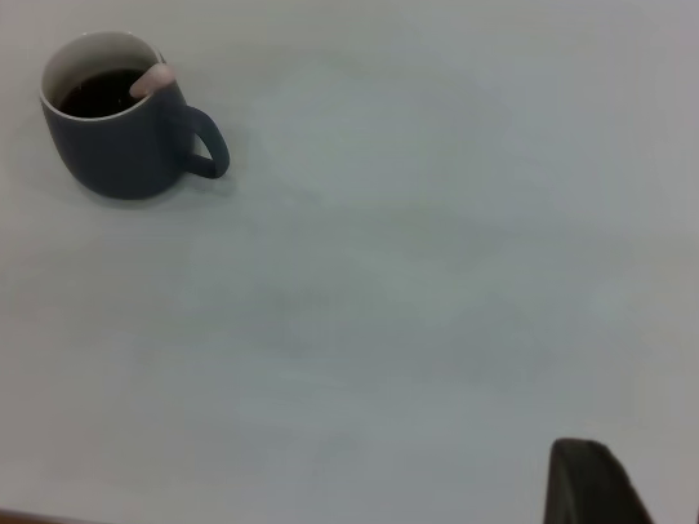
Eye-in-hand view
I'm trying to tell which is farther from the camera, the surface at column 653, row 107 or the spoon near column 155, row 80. It's the surface at column 653, row 107.
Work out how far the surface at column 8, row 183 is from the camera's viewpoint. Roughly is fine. Looks like 59 centimeters.
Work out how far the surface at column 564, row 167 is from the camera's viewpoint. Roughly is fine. Roughly 61 centimeters.
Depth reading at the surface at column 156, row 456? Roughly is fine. Looks like 48 centimeters.
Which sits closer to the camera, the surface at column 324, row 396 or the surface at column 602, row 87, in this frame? The surface at column 324, row 396 is nearer.
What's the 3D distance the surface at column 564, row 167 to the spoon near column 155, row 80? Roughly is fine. ~31 centimeters
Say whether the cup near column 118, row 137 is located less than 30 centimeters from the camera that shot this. No.
